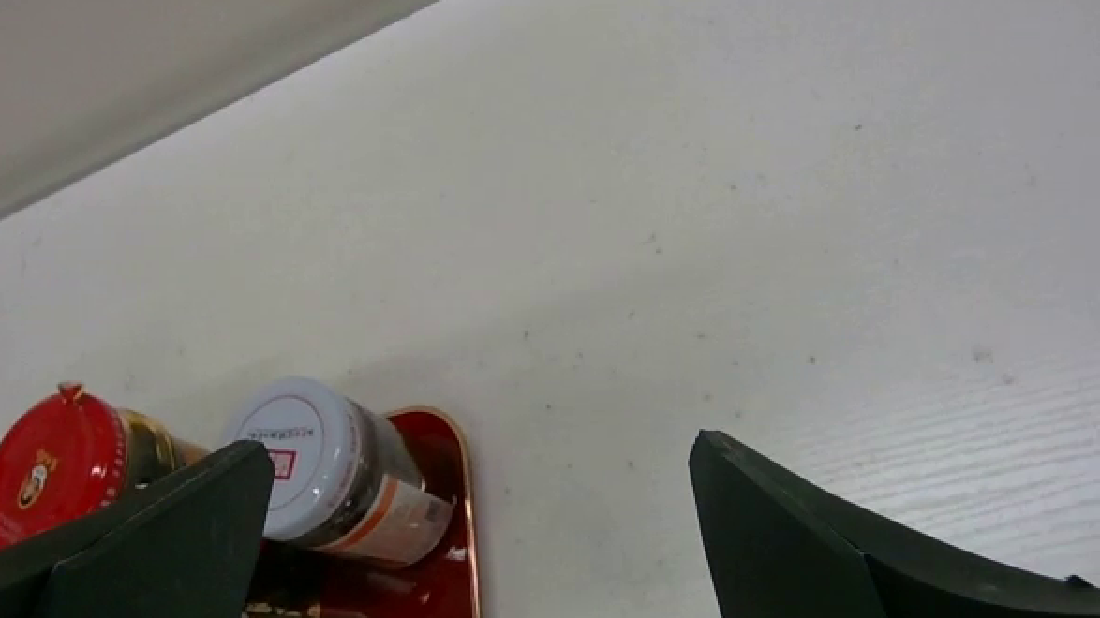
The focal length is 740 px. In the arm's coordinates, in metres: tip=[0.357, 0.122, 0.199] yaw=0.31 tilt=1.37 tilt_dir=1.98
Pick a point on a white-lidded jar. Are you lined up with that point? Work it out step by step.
White-lidded jar: pixel (347, 491)
Where the gripper would land if lowered straight down: (676, 590)
Offset right in the picture ≈ -0.096 m
Offset up in the picture ≈ 0.029 m
Picture right, in the arm's axes = (cos(yaw), sin(yaw)) = (cos(0.31), sin(0.31)) = (0.952, 0.305)
Picture up, in the arm's axes = (-sin(yaw), cos(yaw)) = (-0.305, 0.952)
Move = offset right × picture right + offset up × picture up = -0.096 × (0.952, 0.305) + 0.029 × (-0.305, 0.952) = (-0.100, -0.002) m
New position = tip + move = (0.357, 0.122) + (-0.100, -0.002) = (0.257, 0.120) m
Distance to move = √((-0.100)² + (-0.002)²) = 0.100 m
Lined up (within 0.02 m)? 0.100 ≥ 0.02, so no
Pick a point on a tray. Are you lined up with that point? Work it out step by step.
Tray: pixel (422, 607)
Where the gripper would land if lowered straight down: (676, 590)
Offset right in the picture ≈ -0.113 m
Offset up in the picture ≈ 0.001 m
Picture right, in the arm's axes = (cos(yaw), sin(yaw)) = (cos(0.31), sin(0.31)) = (0.952, 0.305)
Picture up, in the arm's axes = (-sin(yaw), cos(yaw)) = (-0.305, 0.952)
Move = offset right × picture right + offset up × picture up = -0.113 × (0.952, 0.305) + 0.001 × (-0.305, 0.952) = (-0.108, -0.034) m
New position = tip + move = (0.357, 0.122) + (-0.108, -0.034) = (0.249, 0.088) m
Distance to move = √((-0.108)² + (-0.034)²) = 0.113 m
Lined up (within 0.02 m)? 0.113 ≥ 0.02, so no
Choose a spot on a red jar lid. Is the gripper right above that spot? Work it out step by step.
Red jar lid: pixel (57, 467)
Where the gripper would land if lowered straight down: (676, 590)
Offset right in the picture ≈ -0.184 m
Offset up in the picture ≈ 0.034 m
Picture right, in the arm's axes = (cos(yaw), sin(yaw)) = (cos(0.31), sin(0.31)) = (0.952, 0.305)
Picture up, in the arm's axes = (-sin(yaw), cos(yaw)) = (-0.305, 0.952)
Move = offset right × picture right + offset up × picture up = -0.184 × (0.952, 0.305) + 0.034 × (-0.305, 0.952) = (-0.186, -0.024) m
New position = tip + move = (0.357, 0.122) + (-0.186, -0.024) = (0.171, 0.098) m
Distance to move = √((-0.186)² + (-0.024)²) = 0.188 m
Lined up (within 0.02 m)? 0.188 ≥ 0.02, so no
